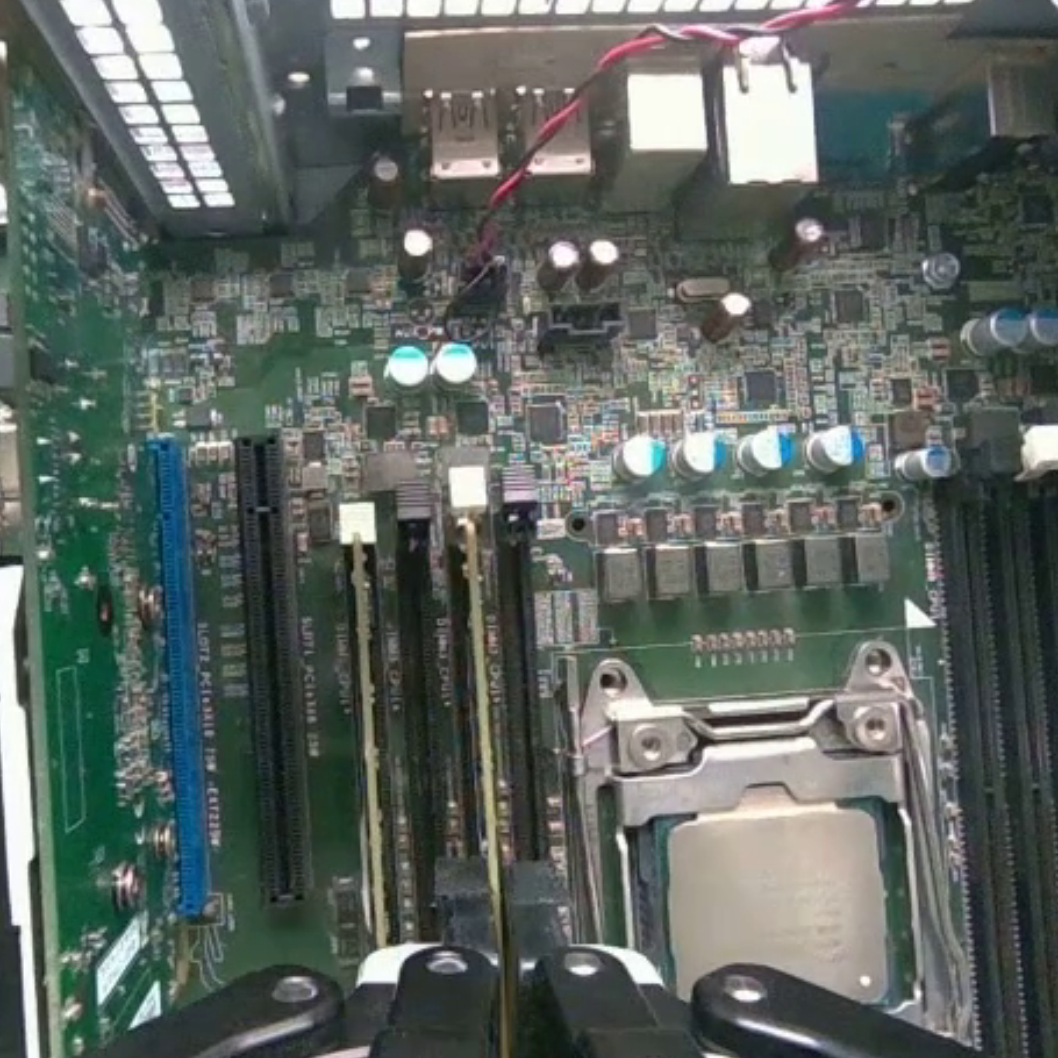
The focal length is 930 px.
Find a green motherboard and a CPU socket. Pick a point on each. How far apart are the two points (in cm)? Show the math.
Green motherboard: pixel (282, 326), depth ≈ 18.7 cm
CPU socket: pixel (768, 840), depth ≈ 18.2 cm
Difference across the image ≈ 14.2 cm
Depth difference = 18.7 - 18.2 = 0.5 cm
Straight-line distance = √(difference across the image² + depth difference²) = √(14.2² + 0.5²) = 14.2 cm
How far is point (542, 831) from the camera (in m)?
0.183
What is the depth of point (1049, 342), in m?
0.188
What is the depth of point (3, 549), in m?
0.182
